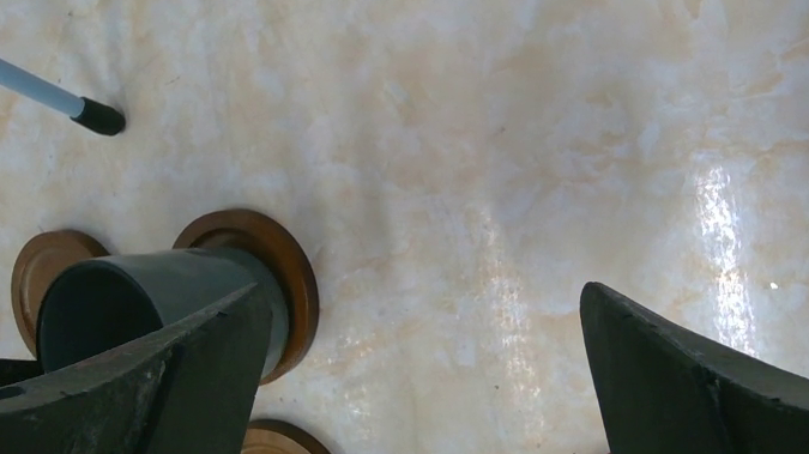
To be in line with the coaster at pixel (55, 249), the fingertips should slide 269 mm left.
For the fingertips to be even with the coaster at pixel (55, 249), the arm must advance 140 mm.
